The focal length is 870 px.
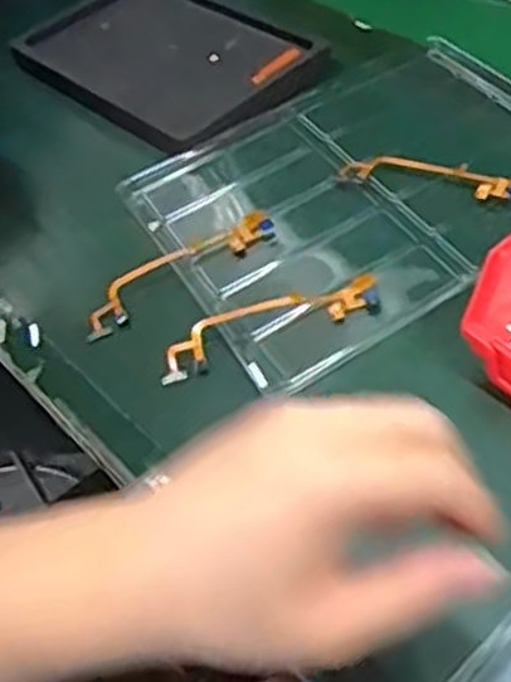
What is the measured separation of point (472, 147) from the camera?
21.95 inches

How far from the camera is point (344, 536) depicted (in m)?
0.282

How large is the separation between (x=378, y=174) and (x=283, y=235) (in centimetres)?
8.1

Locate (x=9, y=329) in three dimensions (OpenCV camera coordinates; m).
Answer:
(-0.146, -0.010, 0.545)

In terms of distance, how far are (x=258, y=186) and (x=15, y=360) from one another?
18.7cm

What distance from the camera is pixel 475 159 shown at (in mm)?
551

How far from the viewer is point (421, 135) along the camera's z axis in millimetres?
573

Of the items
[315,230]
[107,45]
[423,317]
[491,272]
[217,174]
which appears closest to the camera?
[491,272]

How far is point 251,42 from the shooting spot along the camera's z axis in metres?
0.707

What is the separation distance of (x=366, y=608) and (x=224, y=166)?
15.35 inches

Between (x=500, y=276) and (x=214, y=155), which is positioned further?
(x=214, y=155)

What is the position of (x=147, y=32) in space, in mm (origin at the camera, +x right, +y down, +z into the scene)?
(-97, -275, 756)

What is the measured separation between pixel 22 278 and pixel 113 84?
201 millimetres

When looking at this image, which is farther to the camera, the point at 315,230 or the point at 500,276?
the point at 315,230

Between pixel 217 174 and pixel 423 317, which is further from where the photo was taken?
pixel 217 174

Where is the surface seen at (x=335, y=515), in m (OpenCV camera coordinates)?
(0.026, 0.053, 0.280)

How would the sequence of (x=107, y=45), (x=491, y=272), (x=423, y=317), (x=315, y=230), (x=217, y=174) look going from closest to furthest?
(x=491, y=272)
(x=423, y=317)
(x=315, y=230)
(x=217, y=174)
(x=107, y=45)

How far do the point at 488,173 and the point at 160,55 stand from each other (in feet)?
1.044

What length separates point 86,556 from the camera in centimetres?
30.6

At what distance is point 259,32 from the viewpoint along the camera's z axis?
71.8 centimetres

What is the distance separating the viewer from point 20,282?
600 millimetres

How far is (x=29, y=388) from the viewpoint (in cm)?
52.0

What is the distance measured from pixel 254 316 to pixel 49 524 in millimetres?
207
